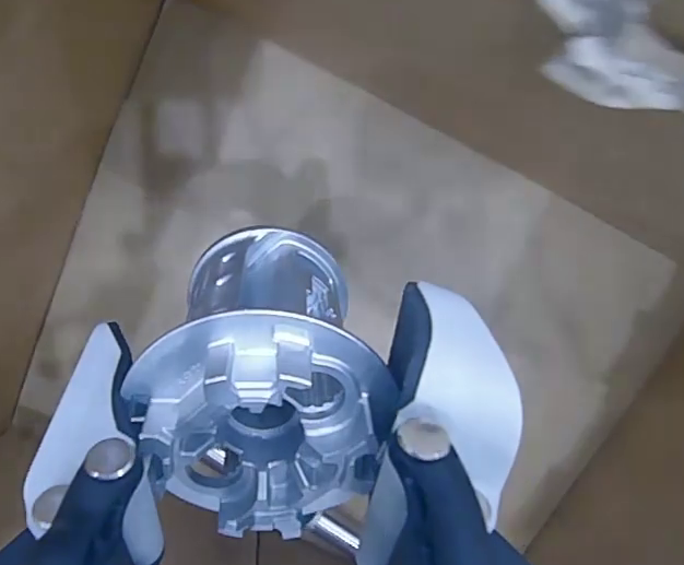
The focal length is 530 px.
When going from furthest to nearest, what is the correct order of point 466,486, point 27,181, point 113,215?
point 113,215 → point 27,181 → point 466,486

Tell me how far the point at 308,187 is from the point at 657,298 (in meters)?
0.18

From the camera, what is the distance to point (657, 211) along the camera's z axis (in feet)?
0.68

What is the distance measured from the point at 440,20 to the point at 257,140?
4.62 inches

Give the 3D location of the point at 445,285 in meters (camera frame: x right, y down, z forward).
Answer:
(0.049, 0.006, 0.261)

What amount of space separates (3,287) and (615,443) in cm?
29.9

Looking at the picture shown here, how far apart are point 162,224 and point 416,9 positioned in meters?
0.15

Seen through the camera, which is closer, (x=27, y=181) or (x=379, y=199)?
(x=27, y=181)

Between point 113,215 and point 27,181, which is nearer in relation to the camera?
point 27,181

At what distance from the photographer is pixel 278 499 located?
0.11 meters

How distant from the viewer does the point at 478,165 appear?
0.818 feet

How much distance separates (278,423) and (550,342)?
0.658 feet

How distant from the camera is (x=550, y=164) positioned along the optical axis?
21.3 cm

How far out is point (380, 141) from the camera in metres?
0.24

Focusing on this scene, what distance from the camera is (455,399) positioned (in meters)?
0.10

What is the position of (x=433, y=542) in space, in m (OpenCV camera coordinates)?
(0.013, 0.038, 0.075)

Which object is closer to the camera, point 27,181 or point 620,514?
point 27,181

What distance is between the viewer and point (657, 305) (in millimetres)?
277

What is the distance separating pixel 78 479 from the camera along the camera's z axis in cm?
8.0

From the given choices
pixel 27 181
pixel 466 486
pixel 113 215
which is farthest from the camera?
pixel 113 215

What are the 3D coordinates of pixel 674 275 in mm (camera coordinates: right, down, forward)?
(164, 0, 275)

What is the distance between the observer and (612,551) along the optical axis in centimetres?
25.4

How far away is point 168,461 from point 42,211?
14.4 cm
